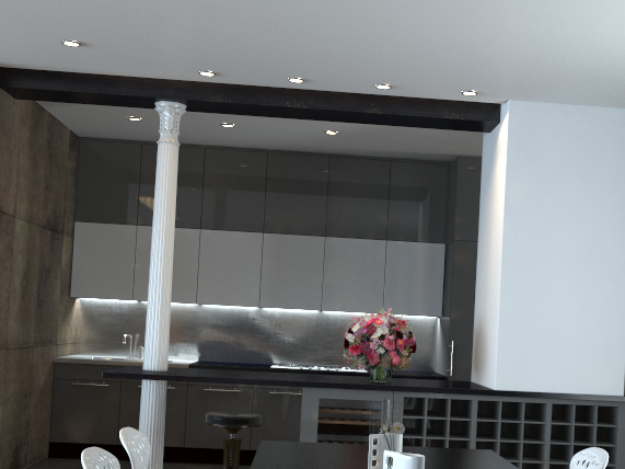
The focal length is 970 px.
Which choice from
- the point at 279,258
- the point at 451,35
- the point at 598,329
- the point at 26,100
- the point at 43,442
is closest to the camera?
the point at 451,35

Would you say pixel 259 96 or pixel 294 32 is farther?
pixel 259 96

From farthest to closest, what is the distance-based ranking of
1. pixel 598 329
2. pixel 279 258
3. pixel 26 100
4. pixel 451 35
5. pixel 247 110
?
pixel 279 258 > pixel 26 100 > pixel 247 110 > pixel 598 329 > pixel 451 35

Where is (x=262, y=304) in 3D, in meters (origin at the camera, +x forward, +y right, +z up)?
(9.42, -0.48, -0.67)

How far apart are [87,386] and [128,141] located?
2.36m

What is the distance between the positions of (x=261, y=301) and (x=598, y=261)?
3.68m

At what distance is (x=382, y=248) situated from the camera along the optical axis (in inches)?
373

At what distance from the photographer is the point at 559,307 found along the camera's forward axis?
6.76 m

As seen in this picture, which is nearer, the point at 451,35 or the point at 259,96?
the point at 451,35

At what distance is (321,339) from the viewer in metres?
9.75

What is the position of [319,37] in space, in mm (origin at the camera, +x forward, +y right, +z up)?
(5747, 44, 1138)

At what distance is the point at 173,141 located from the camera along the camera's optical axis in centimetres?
727

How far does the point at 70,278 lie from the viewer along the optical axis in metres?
9.42

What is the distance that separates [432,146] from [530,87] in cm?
236

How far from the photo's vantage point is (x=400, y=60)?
240 inches

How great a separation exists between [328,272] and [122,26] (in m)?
4.13

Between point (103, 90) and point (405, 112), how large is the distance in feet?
7.12

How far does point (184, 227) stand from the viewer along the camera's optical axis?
948cm

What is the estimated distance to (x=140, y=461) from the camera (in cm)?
425

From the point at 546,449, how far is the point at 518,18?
3.15 metres

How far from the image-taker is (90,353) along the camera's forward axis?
31.9 ft

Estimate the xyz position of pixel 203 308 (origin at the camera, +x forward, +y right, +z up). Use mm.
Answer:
(9779, -1086, -741)

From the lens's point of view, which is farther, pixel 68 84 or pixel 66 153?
pixel 66 153
